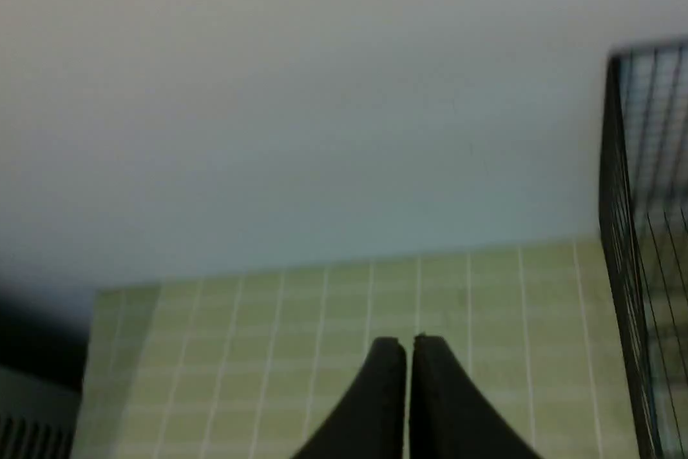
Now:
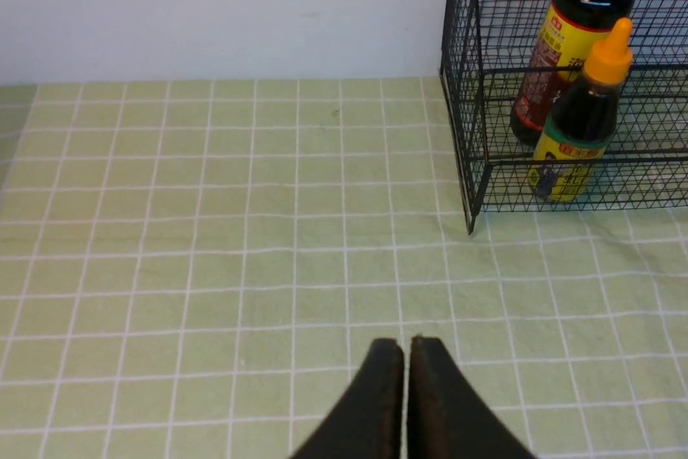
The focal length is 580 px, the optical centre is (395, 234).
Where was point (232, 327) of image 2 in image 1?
out of view
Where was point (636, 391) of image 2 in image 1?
out of view
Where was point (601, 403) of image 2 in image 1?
out of view
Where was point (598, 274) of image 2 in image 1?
out of view
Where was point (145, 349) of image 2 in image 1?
out of view
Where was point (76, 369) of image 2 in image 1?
out of view
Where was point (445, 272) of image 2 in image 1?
out of view
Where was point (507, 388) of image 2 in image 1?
out of view
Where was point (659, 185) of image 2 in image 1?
out of view
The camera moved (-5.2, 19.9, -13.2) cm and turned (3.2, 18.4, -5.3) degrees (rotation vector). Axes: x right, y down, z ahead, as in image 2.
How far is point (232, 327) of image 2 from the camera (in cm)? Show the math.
In image 1: out of view, so can't triangulate
Depth: about 51.4 cm
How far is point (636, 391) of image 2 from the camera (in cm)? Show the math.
In image 1: out of view, so can't triangulate
Depth: about 49.5 cm
